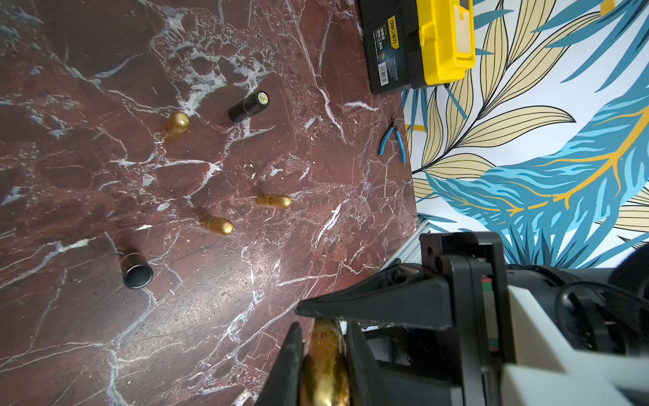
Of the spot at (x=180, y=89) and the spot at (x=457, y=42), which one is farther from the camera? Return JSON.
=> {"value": "spot at (x=457, y=42)"}
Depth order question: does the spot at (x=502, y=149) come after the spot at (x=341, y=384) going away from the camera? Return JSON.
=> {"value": true}
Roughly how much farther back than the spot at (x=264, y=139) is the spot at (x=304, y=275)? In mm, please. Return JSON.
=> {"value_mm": 62}
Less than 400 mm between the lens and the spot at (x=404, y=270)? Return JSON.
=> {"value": true}
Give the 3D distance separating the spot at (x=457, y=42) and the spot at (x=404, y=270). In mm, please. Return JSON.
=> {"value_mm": 463}
